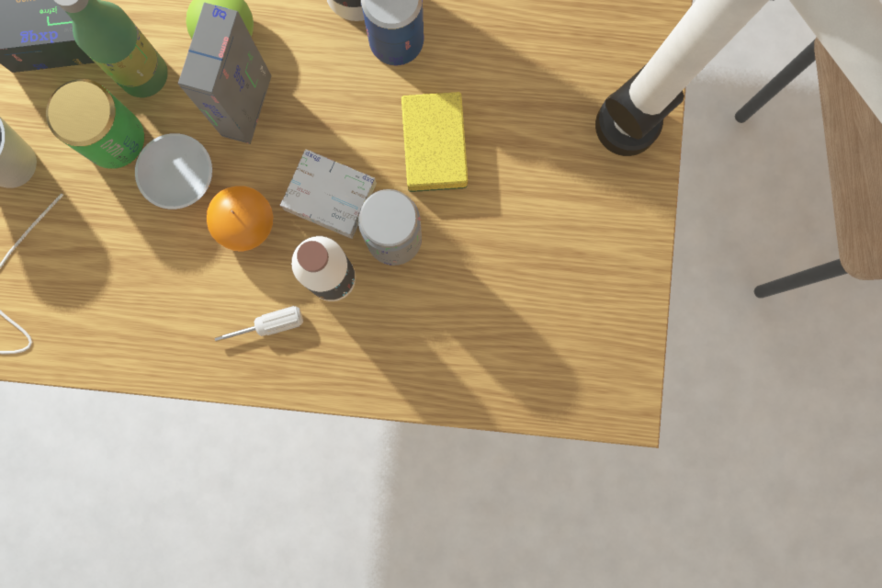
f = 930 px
Q: What depth does the camera see point x=688, y=114 at? (in millimetres) Leave out the unit.
A: 2007
Q: What's the length of the vector from the can at x=394, y=29 to the box at x=328, y=193? (in millimetres) Leave out the unit.
A: 198
Q: Where along the depth axis is the jar at x=390, y=227, counting from the camera? (in millimetres) Leave out the unit.
A: 960
